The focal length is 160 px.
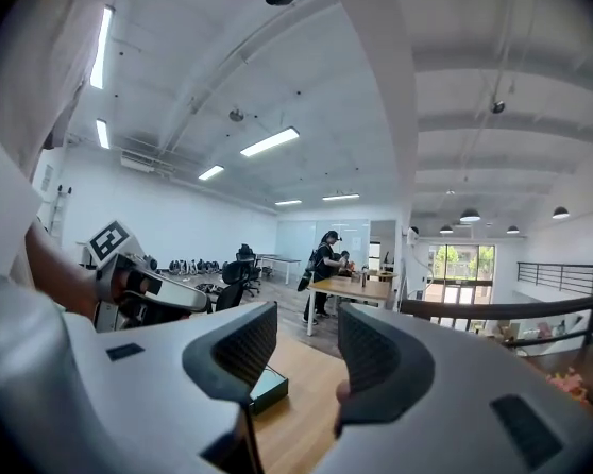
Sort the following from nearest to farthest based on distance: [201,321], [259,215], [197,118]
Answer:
[201,321] < [197,118] < [259,215]

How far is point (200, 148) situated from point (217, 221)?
2583 millimetres

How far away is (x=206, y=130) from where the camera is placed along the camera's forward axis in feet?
10.033

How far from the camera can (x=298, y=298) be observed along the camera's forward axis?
3843 millimetres

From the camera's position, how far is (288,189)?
259.60 inches

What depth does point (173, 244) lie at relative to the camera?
440.5 centimetres

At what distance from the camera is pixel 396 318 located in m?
0.067

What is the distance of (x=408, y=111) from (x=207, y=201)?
600.8 cm

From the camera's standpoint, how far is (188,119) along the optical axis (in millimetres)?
2390

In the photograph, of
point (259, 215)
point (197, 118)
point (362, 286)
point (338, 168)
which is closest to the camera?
point (362, 286)

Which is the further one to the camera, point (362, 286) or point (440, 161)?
point (440, 161)

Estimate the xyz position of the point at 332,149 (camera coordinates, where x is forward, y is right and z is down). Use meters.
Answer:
(3.552, 0.861, -2.171)

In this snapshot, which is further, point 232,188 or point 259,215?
point 259,215

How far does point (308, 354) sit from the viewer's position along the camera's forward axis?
0.701 m

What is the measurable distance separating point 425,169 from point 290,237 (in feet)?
17.201

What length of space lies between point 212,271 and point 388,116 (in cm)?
601.0

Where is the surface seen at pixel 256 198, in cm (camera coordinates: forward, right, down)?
(643.3, -166.5, -159.4)

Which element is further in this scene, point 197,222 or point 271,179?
point 271,179

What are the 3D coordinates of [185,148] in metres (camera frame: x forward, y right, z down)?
(3.712, -3.220, -2.465)

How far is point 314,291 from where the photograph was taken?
2133mm

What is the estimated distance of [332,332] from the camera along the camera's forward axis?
228.0 centimetres

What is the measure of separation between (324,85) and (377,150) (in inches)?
82.89

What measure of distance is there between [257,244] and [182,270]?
3.033 meters
